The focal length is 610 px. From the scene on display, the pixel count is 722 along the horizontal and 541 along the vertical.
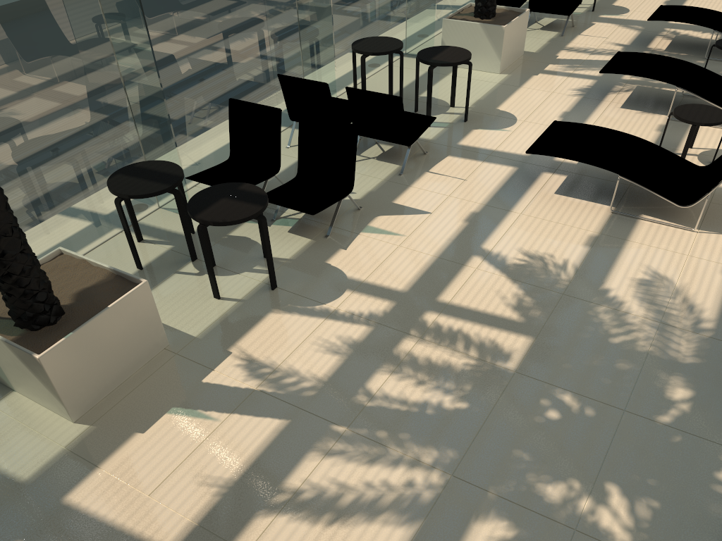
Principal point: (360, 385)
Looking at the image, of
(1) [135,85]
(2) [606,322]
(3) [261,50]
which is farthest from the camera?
(3) [261,50]

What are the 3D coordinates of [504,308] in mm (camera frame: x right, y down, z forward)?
(1234, -659, 5287)

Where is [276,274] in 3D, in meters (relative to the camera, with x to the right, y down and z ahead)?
(-0.80, -1.04, 5.76)

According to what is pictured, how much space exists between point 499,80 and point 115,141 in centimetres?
586

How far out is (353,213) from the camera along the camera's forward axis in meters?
6.51

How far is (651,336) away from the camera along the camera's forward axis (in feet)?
16.3

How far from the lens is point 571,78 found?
29.8 feet

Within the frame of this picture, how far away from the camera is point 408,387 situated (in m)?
4.65

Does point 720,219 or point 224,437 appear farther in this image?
point 720,219

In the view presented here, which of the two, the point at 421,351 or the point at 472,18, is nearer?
the point at 421,351

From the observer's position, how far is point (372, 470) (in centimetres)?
410

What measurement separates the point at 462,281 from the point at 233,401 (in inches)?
93.3

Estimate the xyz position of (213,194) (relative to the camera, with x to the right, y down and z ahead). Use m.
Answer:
(-1.27, -1.65, 5.31)

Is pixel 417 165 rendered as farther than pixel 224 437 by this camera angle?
Yes

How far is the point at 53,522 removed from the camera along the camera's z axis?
12.8 ft

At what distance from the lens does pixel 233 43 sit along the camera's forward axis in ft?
22.4

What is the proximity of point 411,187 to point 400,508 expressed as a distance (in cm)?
424

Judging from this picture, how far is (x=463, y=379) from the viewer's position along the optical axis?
15.4 feet

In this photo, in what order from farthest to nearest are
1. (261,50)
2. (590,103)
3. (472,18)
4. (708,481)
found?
(472,18)
(590,103)
(261,50)
(708,481)

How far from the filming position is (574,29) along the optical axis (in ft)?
35.3

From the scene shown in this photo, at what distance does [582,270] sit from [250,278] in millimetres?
3059

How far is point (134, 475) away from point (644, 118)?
7.64 meters

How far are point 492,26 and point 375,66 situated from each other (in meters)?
1.79
